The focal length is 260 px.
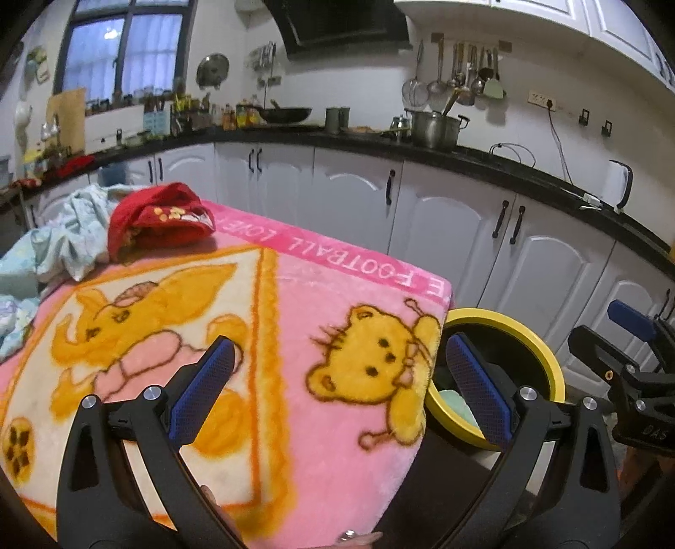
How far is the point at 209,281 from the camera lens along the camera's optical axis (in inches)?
14.07

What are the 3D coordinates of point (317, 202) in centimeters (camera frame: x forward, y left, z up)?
(109.8, 8.4, 28.6)

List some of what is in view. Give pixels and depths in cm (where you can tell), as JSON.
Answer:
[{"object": "pink blanket", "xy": [262, 296], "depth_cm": 34.6}, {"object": "pale blue cloth", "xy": [72, 237]}, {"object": "red cloth", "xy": [160, 220], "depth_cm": 36.7}]

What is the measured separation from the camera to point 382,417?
0.675ft

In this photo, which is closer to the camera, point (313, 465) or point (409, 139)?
point (313, 465)

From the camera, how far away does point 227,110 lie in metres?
1.74

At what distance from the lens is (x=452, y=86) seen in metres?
0.98

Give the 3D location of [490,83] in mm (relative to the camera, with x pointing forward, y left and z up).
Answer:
(820, -711, 856)

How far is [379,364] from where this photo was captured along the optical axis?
261mm

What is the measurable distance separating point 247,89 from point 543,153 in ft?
7.19

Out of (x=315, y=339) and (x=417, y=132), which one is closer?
(x=315, y=339)

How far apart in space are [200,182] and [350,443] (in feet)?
5.37

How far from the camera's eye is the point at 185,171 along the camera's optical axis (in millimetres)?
1287

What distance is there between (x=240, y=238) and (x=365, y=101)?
1270 millimetres

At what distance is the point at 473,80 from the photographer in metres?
0.90

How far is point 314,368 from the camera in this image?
251mm

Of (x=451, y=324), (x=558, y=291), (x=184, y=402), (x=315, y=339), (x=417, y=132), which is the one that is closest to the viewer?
(x=184, y=402)

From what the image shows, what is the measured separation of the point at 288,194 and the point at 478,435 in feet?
3.84
